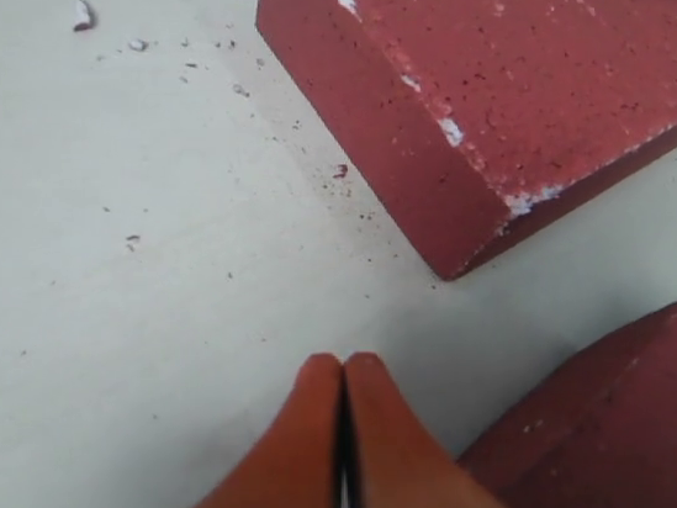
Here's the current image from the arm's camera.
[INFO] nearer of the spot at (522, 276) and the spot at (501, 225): The spot at (501, 225).
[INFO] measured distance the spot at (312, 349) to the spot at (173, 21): 0.122 m.
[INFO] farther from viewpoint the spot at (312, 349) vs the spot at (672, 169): The spot at (672, 169).
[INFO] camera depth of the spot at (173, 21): 0.206 m.
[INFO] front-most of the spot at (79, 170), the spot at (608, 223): The spot at (79, 170).
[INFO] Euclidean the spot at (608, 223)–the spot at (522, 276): 0.046 m.
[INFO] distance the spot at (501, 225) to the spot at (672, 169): 0.124 m.
